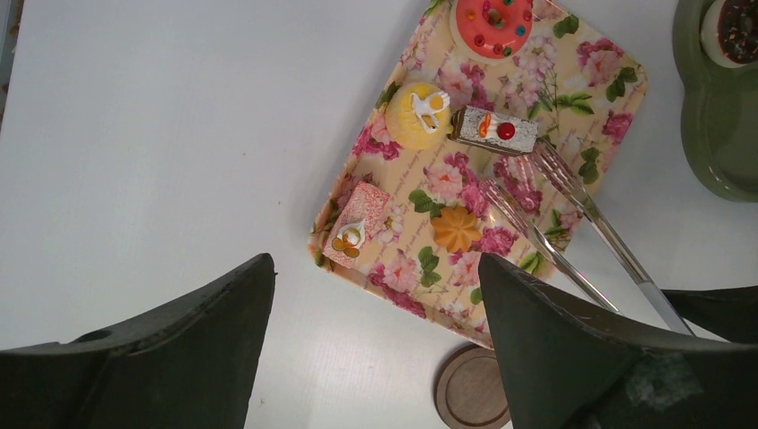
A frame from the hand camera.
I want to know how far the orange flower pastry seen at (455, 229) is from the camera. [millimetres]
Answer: The orange flower pastry seen at (455, 229) sits about 340 millimetres away.
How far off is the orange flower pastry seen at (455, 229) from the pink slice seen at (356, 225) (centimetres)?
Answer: They're about 9.7 centimetres apart.
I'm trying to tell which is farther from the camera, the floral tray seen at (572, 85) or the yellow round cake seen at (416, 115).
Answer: I think the floral tray.
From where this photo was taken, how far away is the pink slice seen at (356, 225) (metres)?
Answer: Around 0.292 metres.
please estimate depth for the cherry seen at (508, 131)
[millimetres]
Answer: It's roughly 308 millimetres from the lens.
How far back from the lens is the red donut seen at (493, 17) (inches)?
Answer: Its depth is about 12.1 inches.
